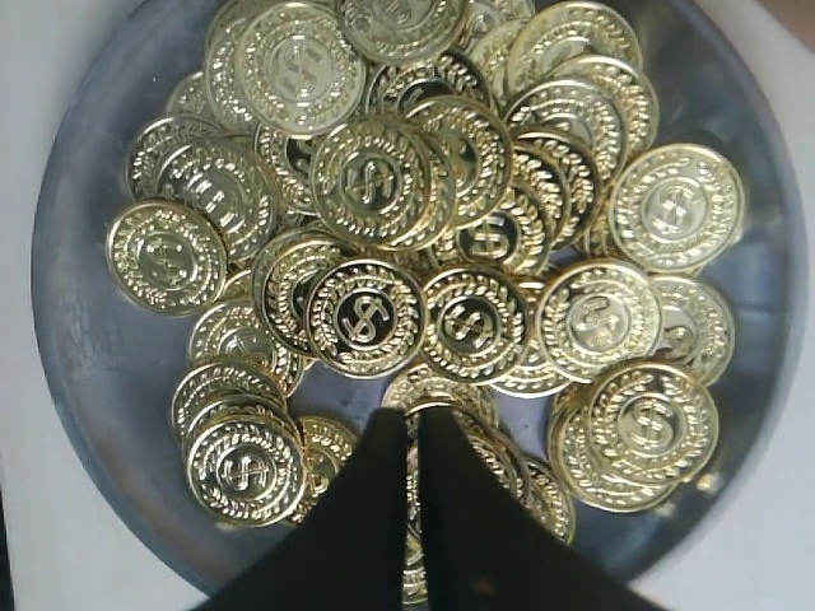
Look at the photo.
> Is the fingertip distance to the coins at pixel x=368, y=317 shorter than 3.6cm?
nope
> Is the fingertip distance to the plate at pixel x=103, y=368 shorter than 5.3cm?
nope
